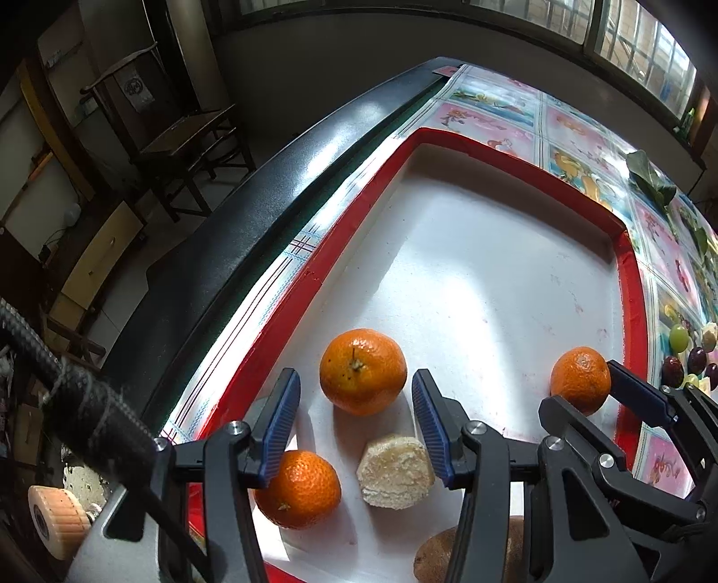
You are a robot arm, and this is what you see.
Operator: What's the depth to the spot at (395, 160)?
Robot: 17.4 centimeters.
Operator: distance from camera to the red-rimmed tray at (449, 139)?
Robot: 18.4 centimeters.
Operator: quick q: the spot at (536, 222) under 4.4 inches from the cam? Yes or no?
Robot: No.
